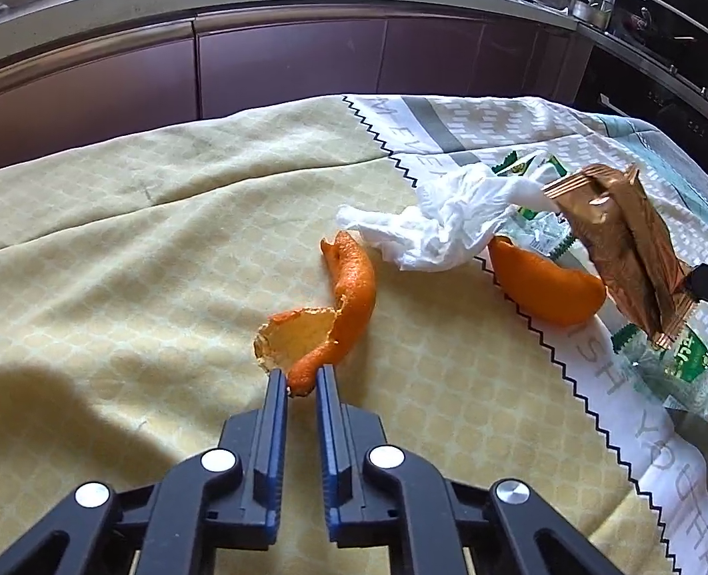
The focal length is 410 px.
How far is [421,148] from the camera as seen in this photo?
0.893ft

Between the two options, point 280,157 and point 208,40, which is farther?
point 208,40

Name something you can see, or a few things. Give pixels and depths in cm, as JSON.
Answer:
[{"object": "long curled orange peel", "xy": [333, 317], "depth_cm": 14.2}, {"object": "crumpled white tissue", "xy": [447, 230], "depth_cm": 17.6}, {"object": "thick orange peel", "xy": [548, 283], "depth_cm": 17.3}, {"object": "gold wrapper", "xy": [627, 238], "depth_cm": 17.0}]

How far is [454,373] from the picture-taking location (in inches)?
6.24

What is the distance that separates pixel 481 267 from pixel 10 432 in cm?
21.8

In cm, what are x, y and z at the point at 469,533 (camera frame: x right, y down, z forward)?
(2.4, 4.7, 6.7)

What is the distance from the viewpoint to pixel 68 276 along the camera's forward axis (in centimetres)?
14.9

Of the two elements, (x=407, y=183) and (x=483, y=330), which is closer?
(x=483, y=330)

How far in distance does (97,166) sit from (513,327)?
247 millimetres

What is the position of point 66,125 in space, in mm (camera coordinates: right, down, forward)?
(-314, -181, 347)

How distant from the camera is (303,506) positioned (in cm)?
11.2

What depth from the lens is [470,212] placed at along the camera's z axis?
0.184 metres

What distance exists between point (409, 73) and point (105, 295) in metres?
0.713

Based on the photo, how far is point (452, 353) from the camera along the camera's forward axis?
165 millimetres

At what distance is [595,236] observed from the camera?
6.81 inches

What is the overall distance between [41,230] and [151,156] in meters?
0.085

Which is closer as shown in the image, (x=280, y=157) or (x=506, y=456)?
(x=506, y=456)

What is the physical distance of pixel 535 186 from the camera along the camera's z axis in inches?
7.36
